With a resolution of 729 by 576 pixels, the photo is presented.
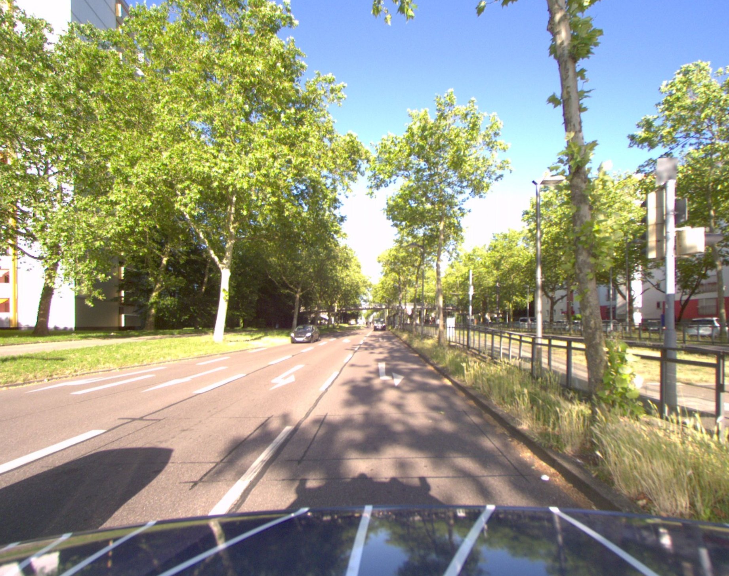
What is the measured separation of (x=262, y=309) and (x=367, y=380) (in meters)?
49.7

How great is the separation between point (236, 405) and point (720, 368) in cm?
767

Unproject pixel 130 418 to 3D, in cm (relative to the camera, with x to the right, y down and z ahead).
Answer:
(-445, 248, 667)

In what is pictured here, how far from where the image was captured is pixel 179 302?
3626 centimetres

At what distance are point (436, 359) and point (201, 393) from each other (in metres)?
7.39

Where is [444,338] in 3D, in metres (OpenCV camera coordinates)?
(4.05, 2.59, 18.19)

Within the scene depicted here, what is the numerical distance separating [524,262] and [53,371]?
1570 inches

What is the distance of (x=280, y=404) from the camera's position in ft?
24.6

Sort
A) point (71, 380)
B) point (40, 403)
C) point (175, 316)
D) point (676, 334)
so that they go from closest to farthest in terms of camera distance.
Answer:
point (676, 334)
point (40, 403)
point (71, 380)
point (175, 316)

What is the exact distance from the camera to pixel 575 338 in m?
22.4

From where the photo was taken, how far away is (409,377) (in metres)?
10.3

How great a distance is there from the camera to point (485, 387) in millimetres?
6783

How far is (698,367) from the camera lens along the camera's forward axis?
11.9 feet

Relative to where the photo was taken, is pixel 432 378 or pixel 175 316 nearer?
pixel 432 378

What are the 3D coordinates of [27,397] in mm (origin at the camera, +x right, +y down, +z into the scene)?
(-8403, 2728, 8842)

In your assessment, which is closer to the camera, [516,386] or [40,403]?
[516,386]

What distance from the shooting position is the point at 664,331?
18.1 ft

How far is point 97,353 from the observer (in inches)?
592

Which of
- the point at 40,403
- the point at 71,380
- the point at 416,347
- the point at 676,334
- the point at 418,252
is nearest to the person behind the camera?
the point at 676,334

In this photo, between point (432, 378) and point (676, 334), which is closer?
point (676, 334)

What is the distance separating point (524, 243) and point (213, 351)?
43.3 metres

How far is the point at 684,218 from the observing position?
543 cm

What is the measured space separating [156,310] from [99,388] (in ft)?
80.9
